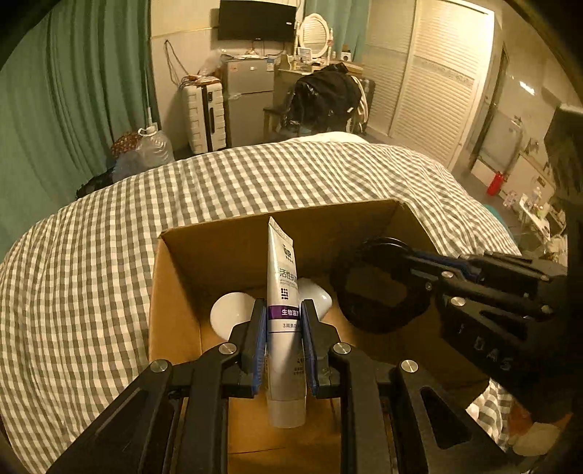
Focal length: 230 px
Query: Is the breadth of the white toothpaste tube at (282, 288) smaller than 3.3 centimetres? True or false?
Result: true
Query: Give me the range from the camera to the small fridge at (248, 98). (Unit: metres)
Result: 1.470 metres
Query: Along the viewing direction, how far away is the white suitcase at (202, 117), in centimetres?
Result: 137.0 centimetres
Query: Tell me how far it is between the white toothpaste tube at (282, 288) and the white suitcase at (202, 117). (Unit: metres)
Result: 1.708 metres
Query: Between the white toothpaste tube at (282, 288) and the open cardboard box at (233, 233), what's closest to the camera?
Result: the white toothpaste tube
